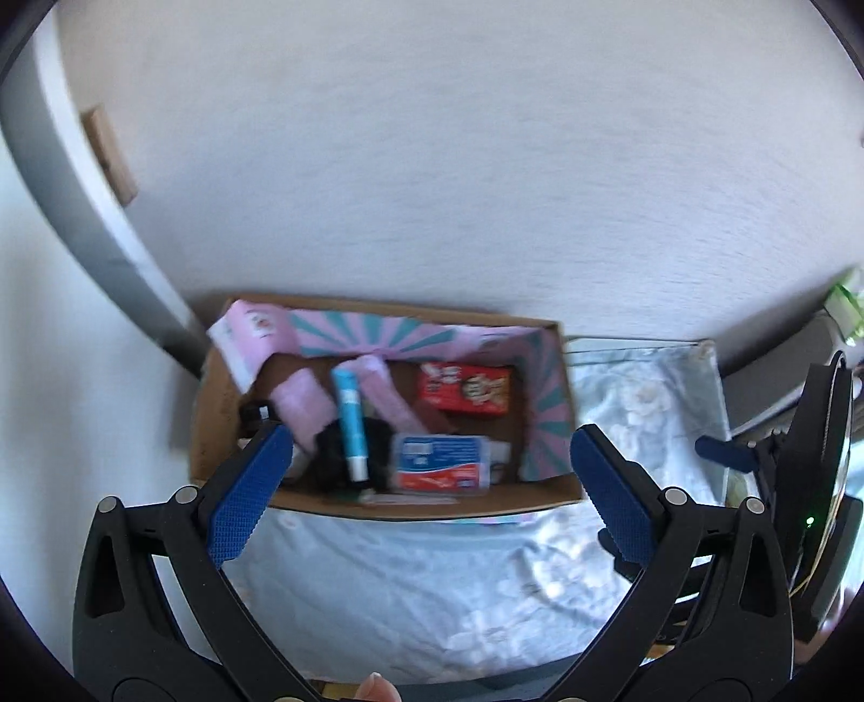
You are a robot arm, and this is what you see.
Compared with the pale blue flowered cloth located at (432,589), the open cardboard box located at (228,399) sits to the left in the photo.
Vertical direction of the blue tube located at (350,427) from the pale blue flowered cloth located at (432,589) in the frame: up
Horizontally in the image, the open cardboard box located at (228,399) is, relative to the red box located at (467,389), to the left.
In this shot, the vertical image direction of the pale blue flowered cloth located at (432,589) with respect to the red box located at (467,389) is down.
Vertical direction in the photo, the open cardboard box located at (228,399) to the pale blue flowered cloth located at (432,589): down.
